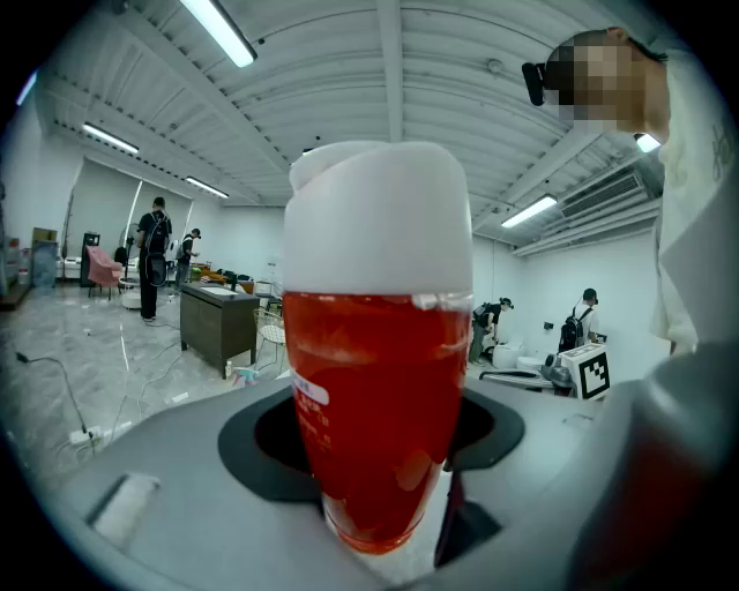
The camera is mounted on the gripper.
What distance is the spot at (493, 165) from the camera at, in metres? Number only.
1.60

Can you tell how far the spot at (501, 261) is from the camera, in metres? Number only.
3.46

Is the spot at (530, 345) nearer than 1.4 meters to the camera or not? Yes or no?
No

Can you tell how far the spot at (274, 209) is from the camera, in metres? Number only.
4.04

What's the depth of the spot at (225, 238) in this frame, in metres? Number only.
4.10

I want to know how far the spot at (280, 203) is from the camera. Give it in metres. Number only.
3.86

